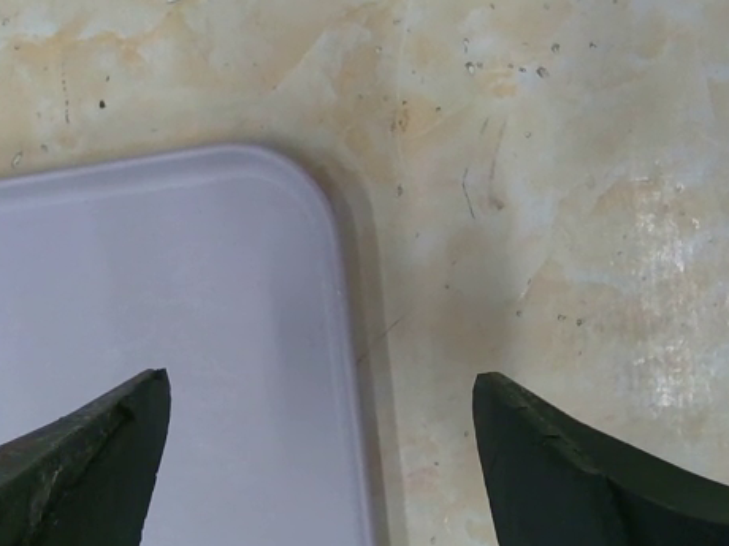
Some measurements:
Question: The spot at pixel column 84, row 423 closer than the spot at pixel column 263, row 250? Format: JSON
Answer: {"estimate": true}

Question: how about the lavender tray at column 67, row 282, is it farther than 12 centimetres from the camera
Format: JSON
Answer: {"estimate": true}

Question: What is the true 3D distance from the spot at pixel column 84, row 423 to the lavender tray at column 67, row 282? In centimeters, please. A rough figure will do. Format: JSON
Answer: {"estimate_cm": 14}

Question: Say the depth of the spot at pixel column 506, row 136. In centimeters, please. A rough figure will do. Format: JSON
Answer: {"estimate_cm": 19}

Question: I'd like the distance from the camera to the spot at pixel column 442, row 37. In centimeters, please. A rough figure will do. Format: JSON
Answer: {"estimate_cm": 19}

